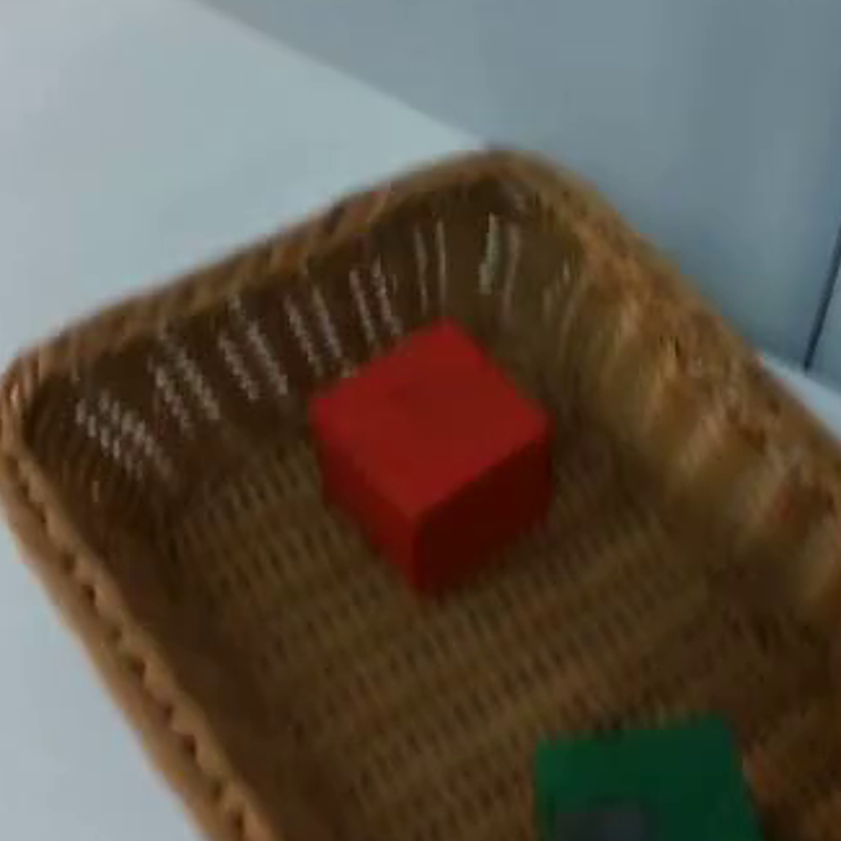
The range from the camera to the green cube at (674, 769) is 38.0 cm.
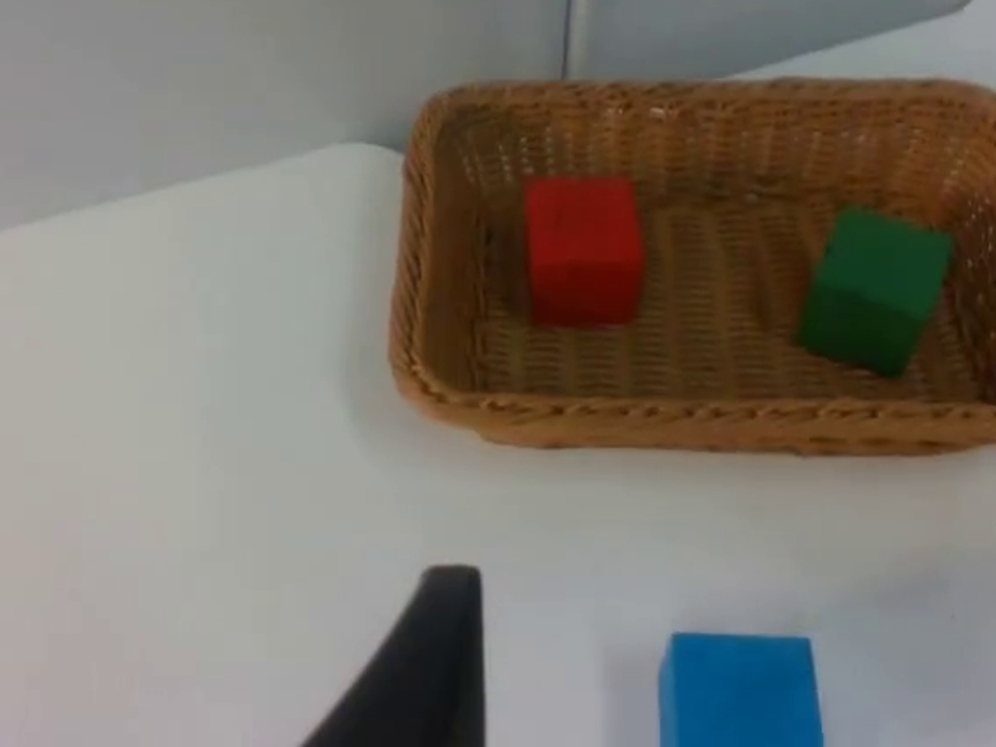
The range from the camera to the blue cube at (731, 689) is 37.4 cm.
